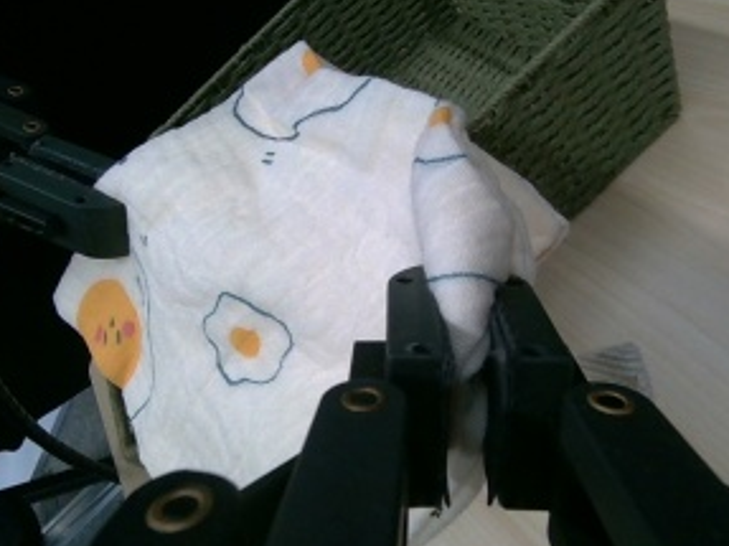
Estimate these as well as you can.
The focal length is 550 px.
1. How far from the camera would you say the surface at (567, 460) is?
6.6 cm
2. how far between the surface at (567, 460) and the surface at (514, 16)
44.8 cm
3. What's the distance to the surface at (659, 379) from the camera position?
28.5 cm
4. Please tell me the depth of the surface at (534, 369) as seen from the camera.
7.3 cm
5. Q: distance between the surface at (534, 369) and the surface at (387, 257)?
6.4 cm
6. Range to the surface at (514, 16)?
43.8 cm
